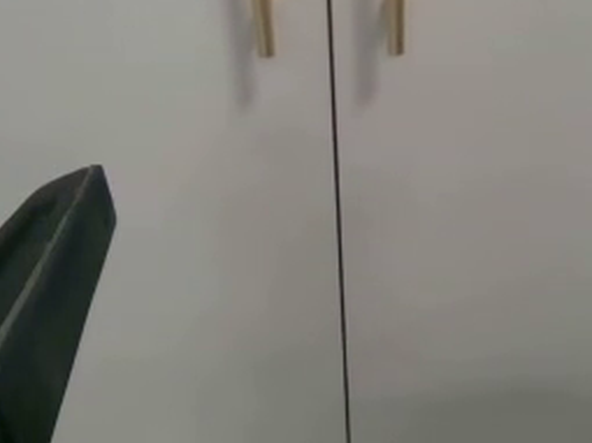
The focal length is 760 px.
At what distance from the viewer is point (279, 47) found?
0.48m

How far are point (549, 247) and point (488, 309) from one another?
74mm

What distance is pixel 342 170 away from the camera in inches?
20.98

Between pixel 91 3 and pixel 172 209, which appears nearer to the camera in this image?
pixel 91 3

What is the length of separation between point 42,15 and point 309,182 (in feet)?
0.67

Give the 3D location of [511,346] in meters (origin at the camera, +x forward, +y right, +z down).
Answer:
(0.626, 0.181, 0.105)

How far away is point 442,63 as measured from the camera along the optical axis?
48.4 centimetres

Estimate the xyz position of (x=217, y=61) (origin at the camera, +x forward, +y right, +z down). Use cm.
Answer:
(48.9, -5.0, -10.2)

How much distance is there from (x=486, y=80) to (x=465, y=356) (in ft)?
0.83

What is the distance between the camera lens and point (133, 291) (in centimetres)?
60.1

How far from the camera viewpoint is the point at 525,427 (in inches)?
26.93

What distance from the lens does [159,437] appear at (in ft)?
2.30

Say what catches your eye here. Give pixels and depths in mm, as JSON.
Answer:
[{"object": "double cabinet doors", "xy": [333, 142], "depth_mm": 523}]

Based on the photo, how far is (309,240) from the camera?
0.57 meters

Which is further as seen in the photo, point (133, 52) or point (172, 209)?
point (172, 209)

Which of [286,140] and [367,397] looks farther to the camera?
[367,397]

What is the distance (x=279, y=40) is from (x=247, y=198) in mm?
121

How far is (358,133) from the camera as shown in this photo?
51.5 centimetres
